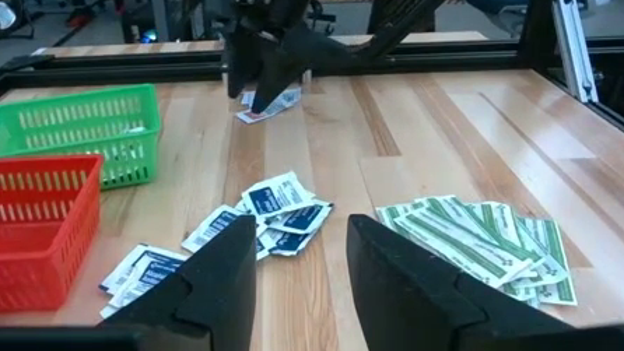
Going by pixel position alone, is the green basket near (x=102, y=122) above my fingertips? yes
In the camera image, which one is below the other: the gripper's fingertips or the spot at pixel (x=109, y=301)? the spot at pixel (x=109, y=301)
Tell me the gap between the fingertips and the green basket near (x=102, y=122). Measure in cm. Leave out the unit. 40.6
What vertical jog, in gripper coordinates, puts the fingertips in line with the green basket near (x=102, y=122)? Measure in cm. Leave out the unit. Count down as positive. 6.9
